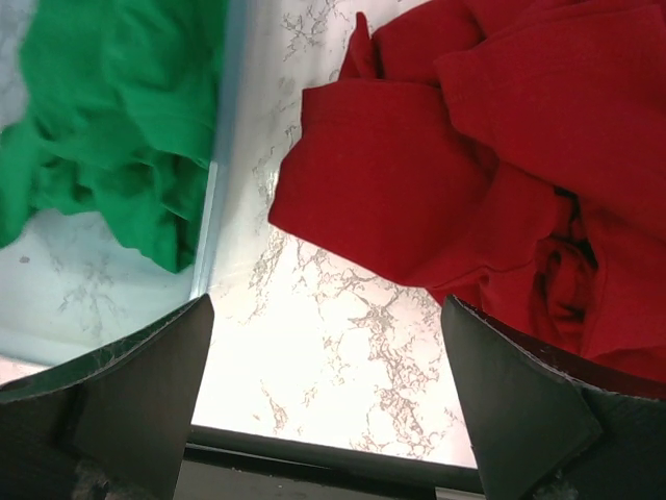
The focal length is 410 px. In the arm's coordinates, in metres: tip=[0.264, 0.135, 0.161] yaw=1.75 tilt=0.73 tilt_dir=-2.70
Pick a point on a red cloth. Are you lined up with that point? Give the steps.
Red cloth: pixel (438, 164)
Where the gripper would land if lowered straight down: (368, 254)
Error right in the image ≈ 0.042 m
Error up in the image ≈ 0.055 m
Image right, in the arm's axes = (cos(yaw), sin(yaw)) = (cos(1.75), sin(1.75)) = (-0.178, 0.984)
Image up, in the arm's axes = (-sin(yaw), cos(yaw)) = (-0.984, -0.178)
Move = error right × image right + error up × image up = 0.042 × (-0.178, 0.984) + 0.055 × (-0.984, -0.178) = (-0.062, 0.032) m
Target = tip + move = (0.264, 0.135) + (-0.062, 0.032) = (0.202, 0.167) m
Distance to move = √((-0.062)² + 0.032²) = 0.070 m
Lined up (within 0.02 m)? 0.070 ≥ 0.02, so no
